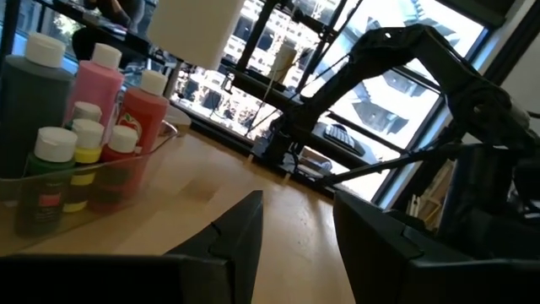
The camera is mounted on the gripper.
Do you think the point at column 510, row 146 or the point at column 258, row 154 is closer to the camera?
point at column 510, row 146
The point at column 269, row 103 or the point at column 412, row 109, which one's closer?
point at column 269, row 103
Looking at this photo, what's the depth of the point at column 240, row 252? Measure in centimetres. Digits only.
6.6
